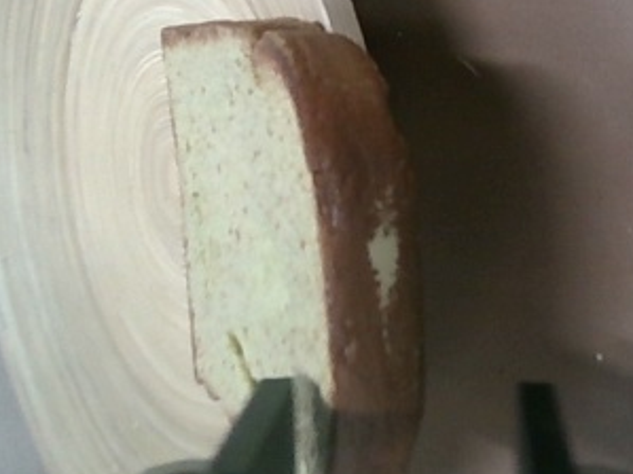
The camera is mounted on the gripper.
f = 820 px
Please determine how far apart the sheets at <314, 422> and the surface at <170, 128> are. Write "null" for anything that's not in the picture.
null
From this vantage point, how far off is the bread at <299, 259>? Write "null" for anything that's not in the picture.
6.5 inches
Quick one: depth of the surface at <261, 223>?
7.2 inches
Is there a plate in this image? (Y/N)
Y
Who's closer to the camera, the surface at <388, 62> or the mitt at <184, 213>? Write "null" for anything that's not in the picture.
null
